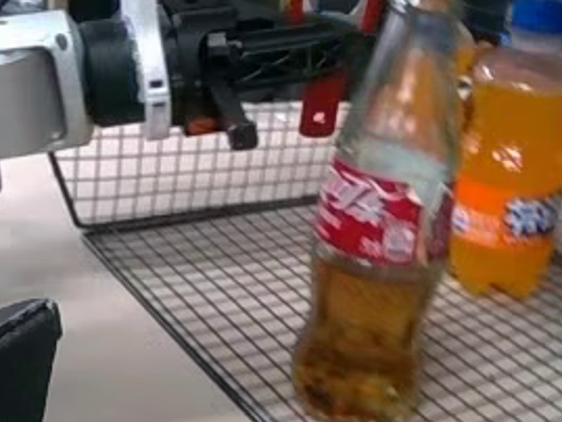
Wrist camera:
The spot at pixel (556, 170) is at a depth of 43.8 cm.
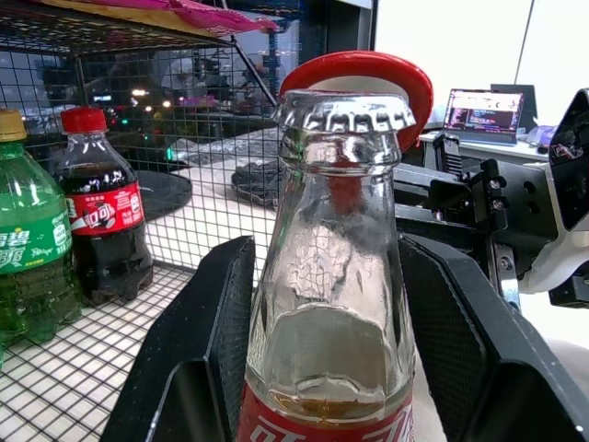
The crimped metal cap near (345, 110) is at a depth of 7.9 cm.
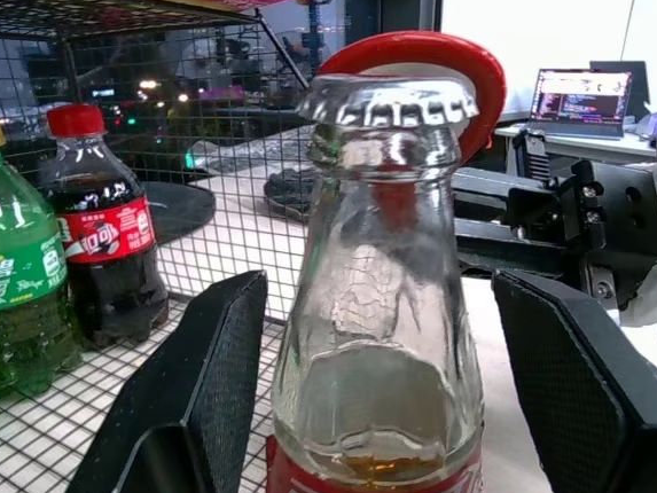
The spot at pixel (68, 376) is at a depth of 28.3 cm.
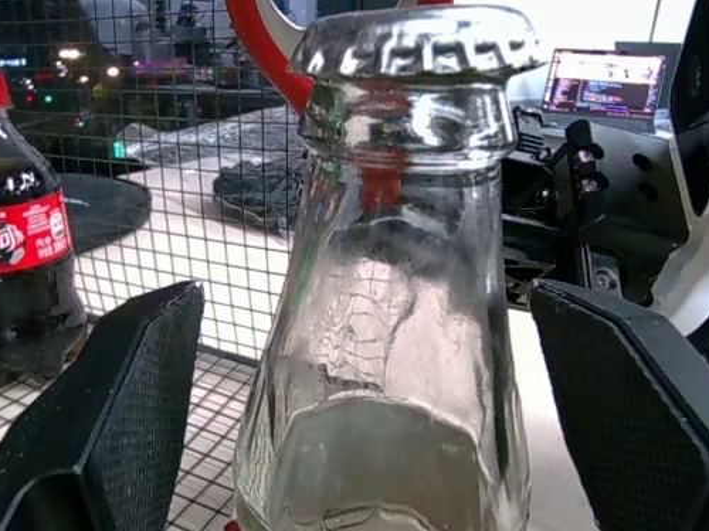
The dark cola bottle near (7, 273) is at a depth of 25.4 cm.
